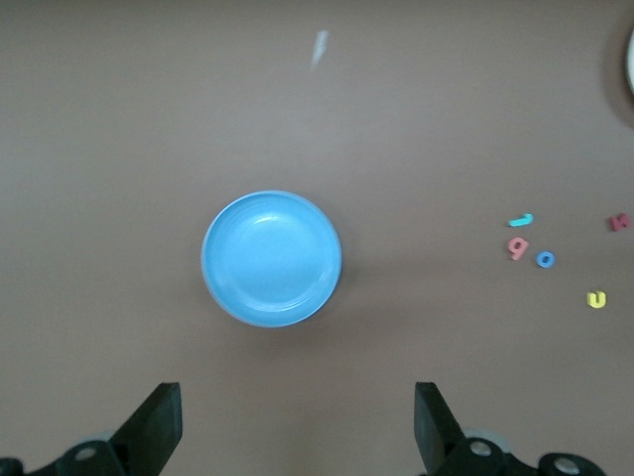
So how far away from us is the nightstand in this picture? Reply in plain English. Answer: The camera can't see the nightstand from here.
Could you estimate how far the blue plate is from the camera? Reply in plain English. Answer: 58.3 centimetres.
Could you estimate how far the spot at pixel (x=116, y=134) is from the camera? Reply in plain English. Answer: About 56.6 centimetres.
